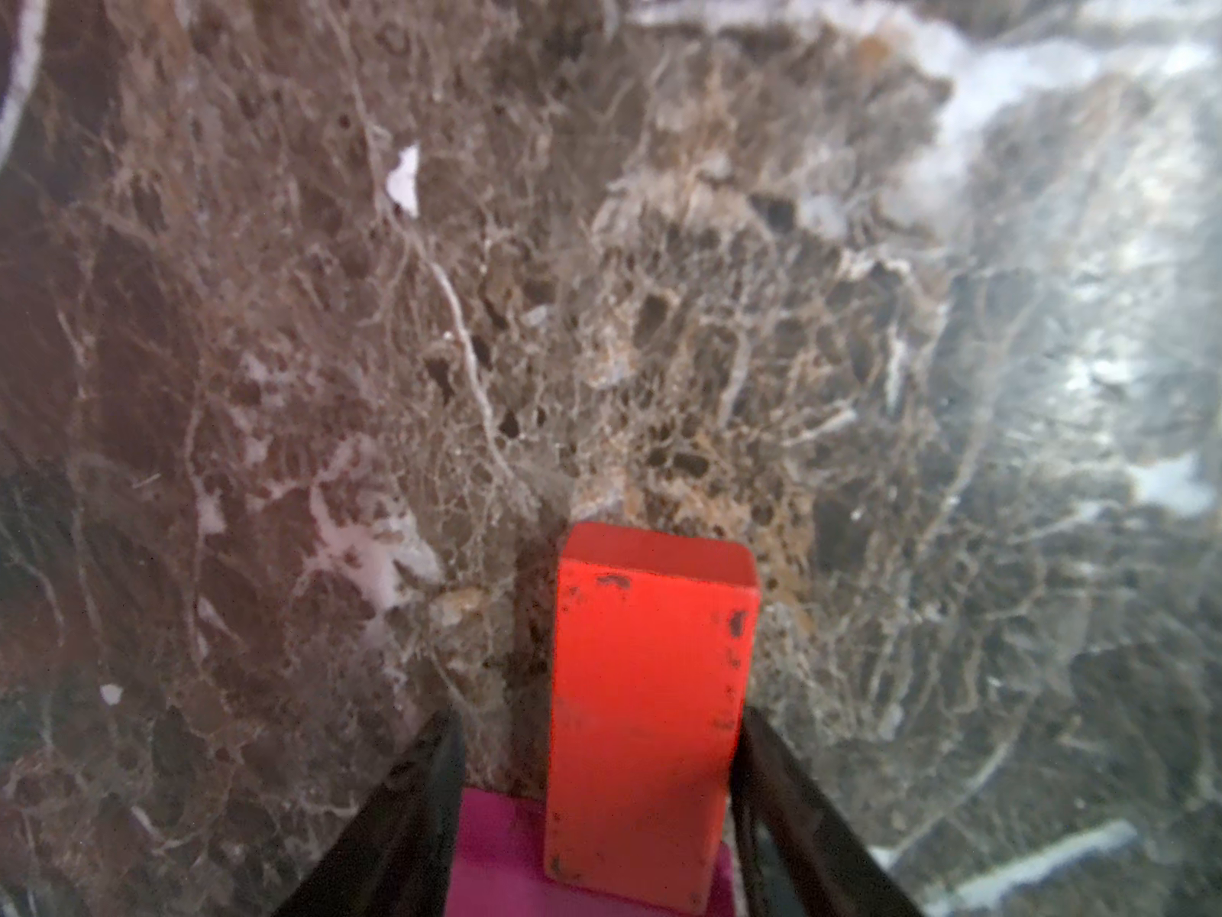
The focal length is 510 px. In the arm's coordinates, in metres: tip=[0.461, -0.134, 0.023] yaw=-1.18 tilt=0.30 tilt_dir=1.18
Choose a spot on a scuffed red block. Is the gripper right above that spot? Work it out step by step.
Scuffed red block: at (650, 635)
Spot straight below the gripper: (593, 735)
Gap right in the image ≈ 0.011 m
Gap up in the image ≈ 0.028 m
Image right, in the arm's axes = (cos(yaw), sin(yaw)) = (cos(-1.18), sin(-1.18)) = (0.381, -0.925)
Image up, in the arm's axes = (-sin(yaw), cos(yaw)) = (0.925, 0.381)
Move = gap right * image right + gap up * image up = 0.011 * (0.381, -0.925) + 0.028 * (0.925, 0.381) = (0.030, 0.000) m
New position = tip + move = (0.461, -0.134) + (0.030, 0.000) = (0.491, -0.134) m
Length of the move = sqrt(0.030^2 + 0.000^2) = 0.030 m
Lined up (within 0.02 m)? 0.030 >= 0.02, so no
